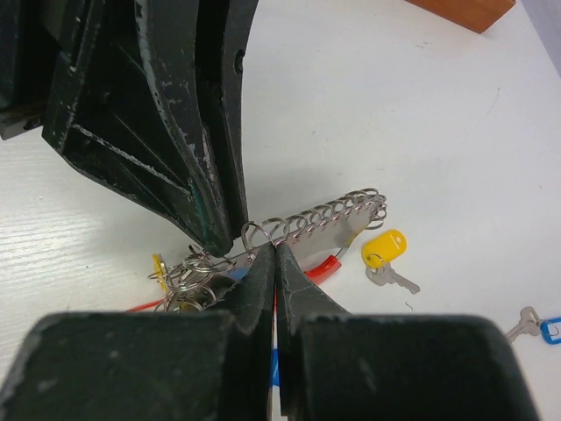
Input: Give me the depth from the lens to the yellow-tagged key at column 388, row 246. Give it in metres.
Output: Approximately 0.286 metres
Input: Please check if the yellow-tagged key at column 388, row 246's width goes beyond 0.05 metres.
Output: No
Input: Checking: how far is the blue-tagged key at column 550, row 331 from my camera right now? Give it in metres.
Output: Approximately 0.321 metres
